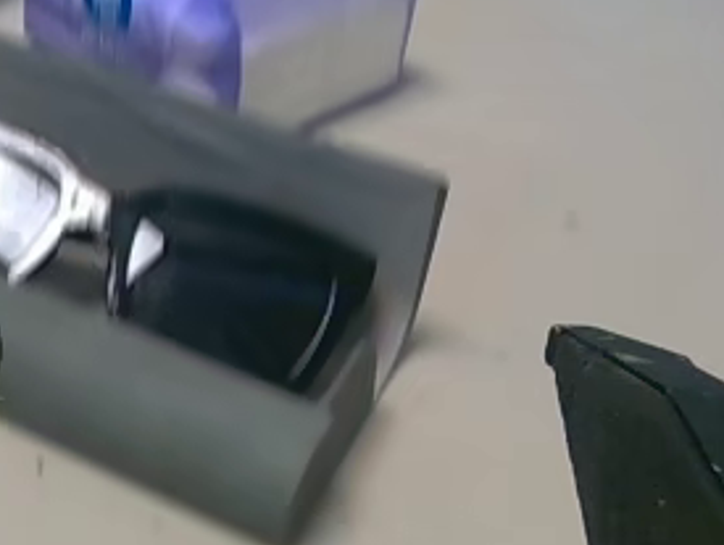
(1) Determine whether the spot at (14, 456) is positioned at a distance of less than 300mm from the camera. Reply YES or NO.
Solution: YES.
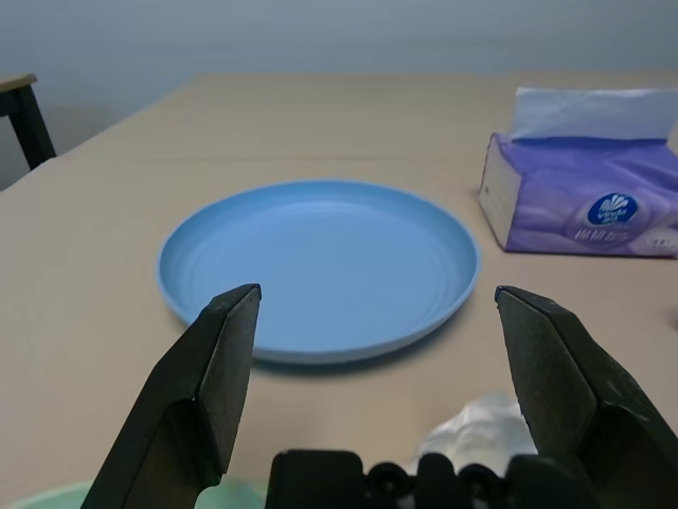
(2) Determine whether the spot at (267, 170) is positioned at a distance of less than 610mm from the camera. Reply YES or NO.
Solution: YES.
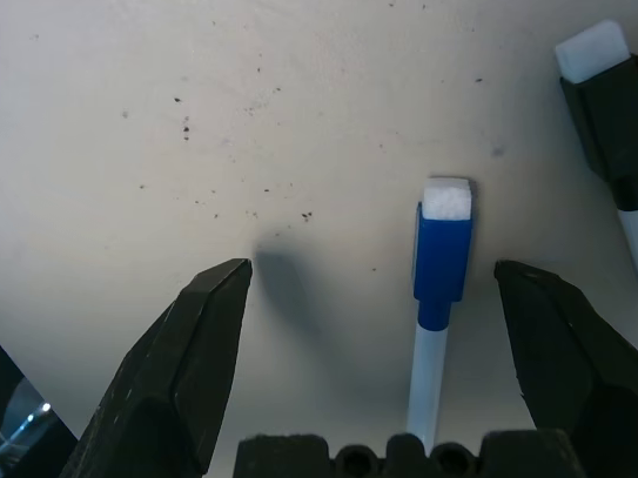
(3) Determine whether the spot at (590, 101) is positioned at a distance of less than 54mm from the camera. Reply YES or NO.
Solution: NO.
